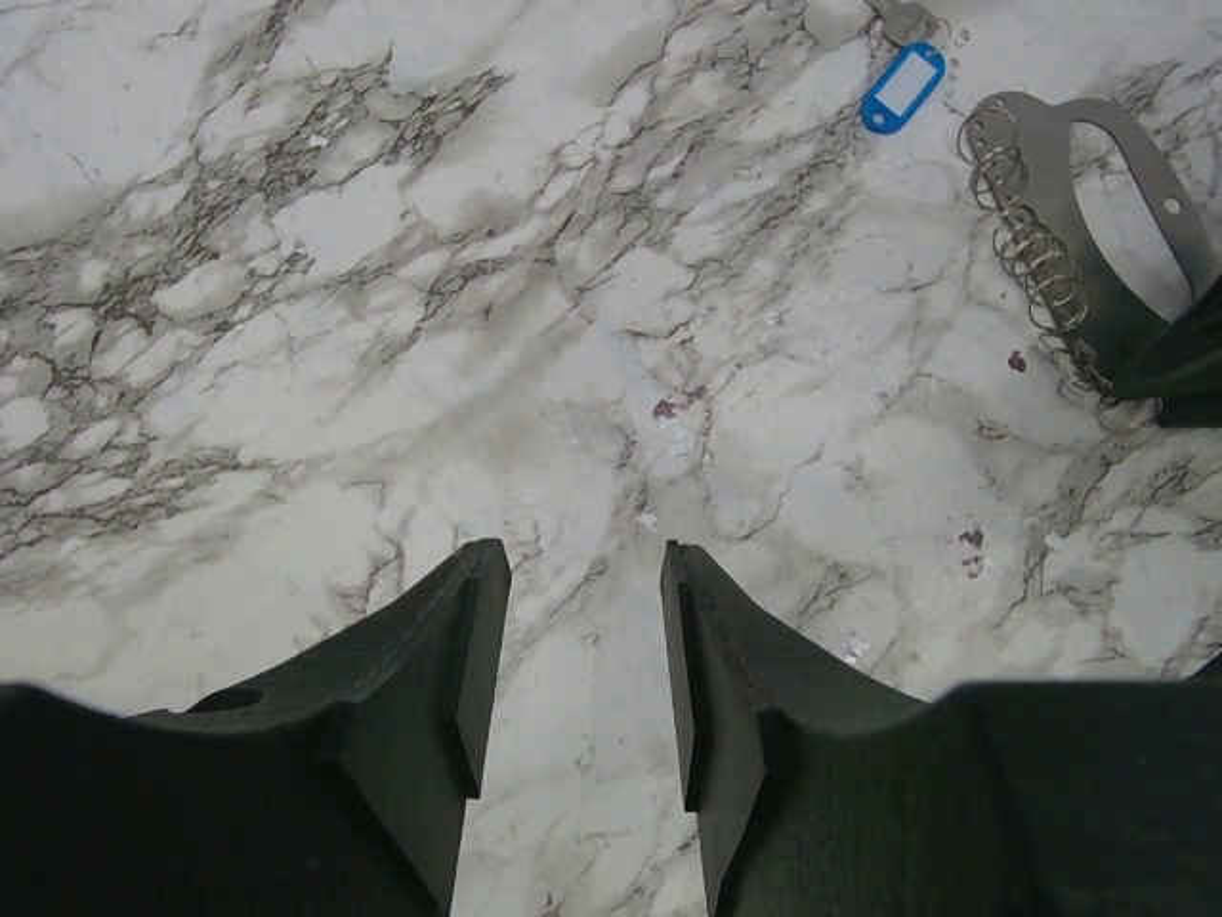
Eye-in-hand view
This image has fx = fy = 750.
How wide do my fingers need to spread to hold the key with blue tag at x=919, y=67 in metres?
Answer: 0.022 m, roughly.
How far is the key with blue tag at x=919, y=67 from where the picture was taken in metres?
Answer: Somewhere near 0.337 m.
